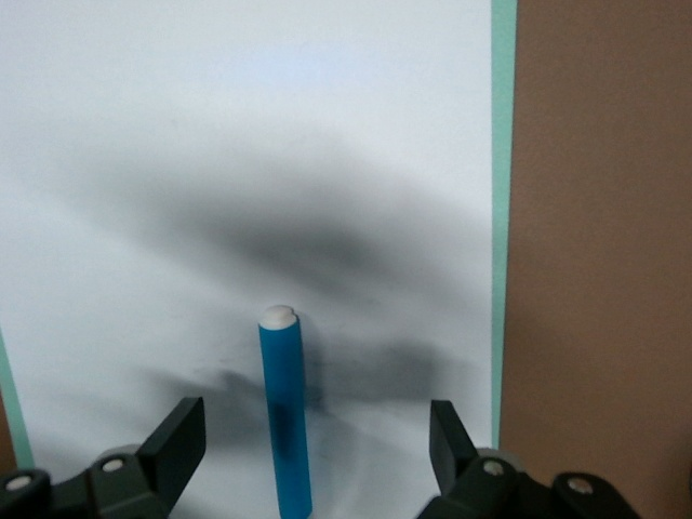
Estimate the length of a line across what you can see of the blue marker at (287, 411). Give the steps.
Actual size ≈ 1.5 cm
Endpoints: (268, 414), (303, 410)
Size in pixels = √((303 - 268)² + (414 - 410)²) = 35 px
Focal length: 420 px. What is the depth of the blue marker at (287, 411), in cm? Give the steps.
Depth = focal length × actual size / size in pixels = 420 × 1.5 / 35 = 18.0 cm
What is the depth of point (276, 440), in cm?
17.9
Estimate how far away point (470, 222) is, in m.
0.17
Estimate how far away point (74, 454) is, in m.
0.19
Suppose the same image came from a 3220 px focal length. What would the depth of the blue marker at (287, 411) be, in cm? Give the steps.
Depth = focal length × actual size / size in pixels = 3220 × 1.5 / 35 = 138.0 cm
